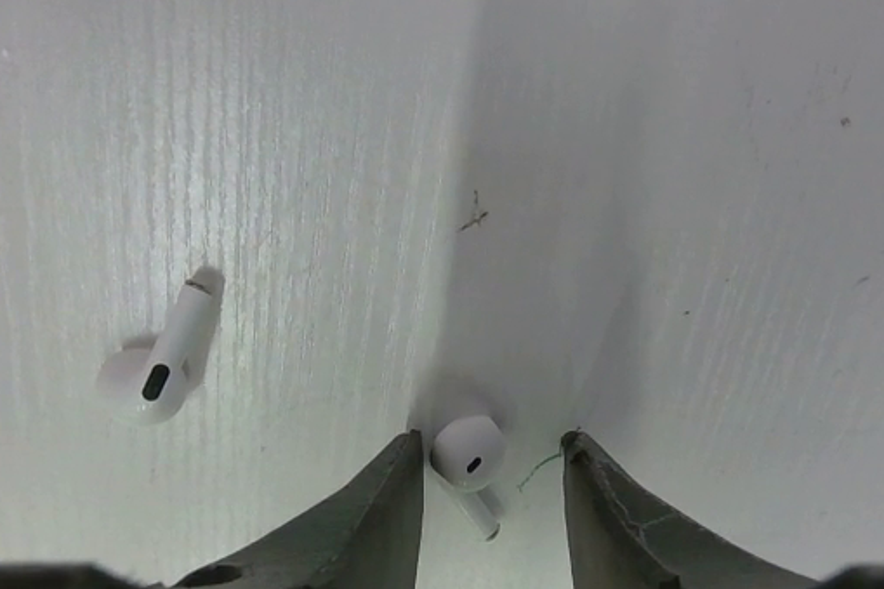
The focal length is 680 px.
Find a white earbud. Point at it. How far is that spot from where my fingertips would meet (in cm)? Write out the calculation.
Where the fingertips would meet: pixel (493, 445), depth ≈ 14.9 cm
White earbud: pixel (141, 383), depth ≈ 13.0 cm
Ahead = object depth - fingertip depth = 13.0 - 14.9 = -1.9 cm
Right of the fingertips ≈ -6.8 cm
Down from the fingertips ≈ -1.4 cm
Straight-line distance = √(ahead² + right² + down²) = √((-1.9)² + (-6.8)² + (-1.4)²) = 7.2 cm
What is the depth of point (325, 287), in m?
0.14
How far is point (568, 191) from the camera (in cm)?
12.9
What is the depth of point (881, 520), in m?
0.17
